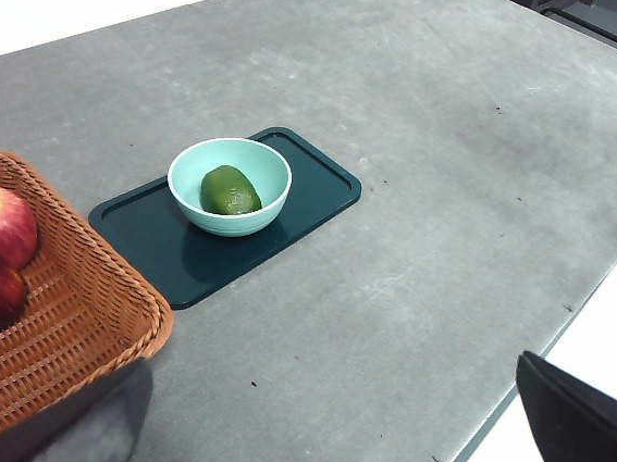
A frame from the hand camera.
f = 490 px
Give the horizontal offset in the image from the fingertips to the bowl at pixel 266,210.
A: 7 cm to the right
B: 7 cm to the left
B: 7 cm to the left
how far ahead of the gripper tips is the bowl at pixel 266,210 along its axis
A: 22 cm
B: 14 cm
C: 36 cm
D: 8 cm
C: 36 cm
